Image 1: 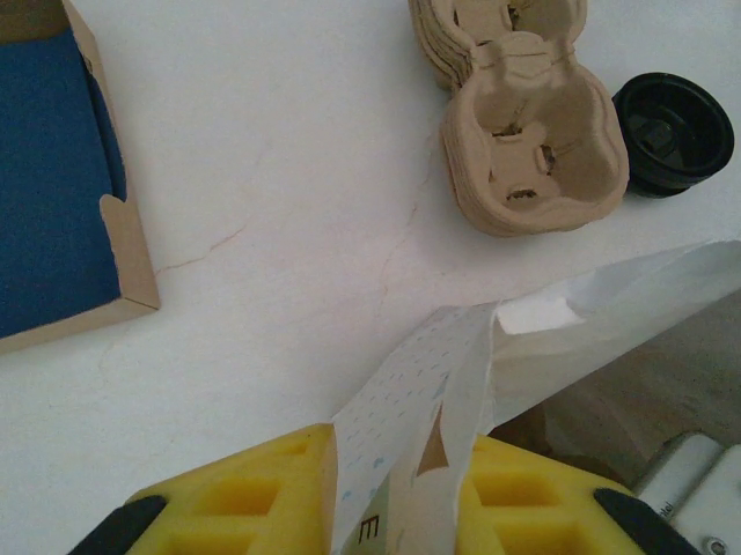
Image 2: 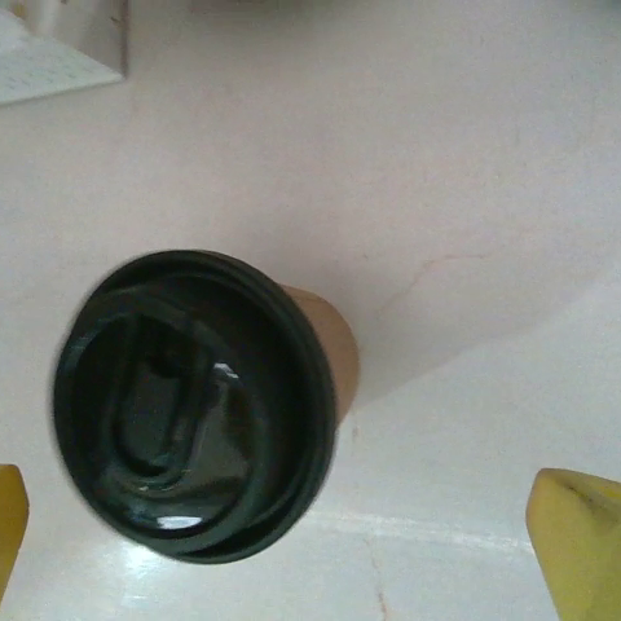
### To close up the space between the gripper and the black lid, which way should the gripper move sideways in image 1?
right

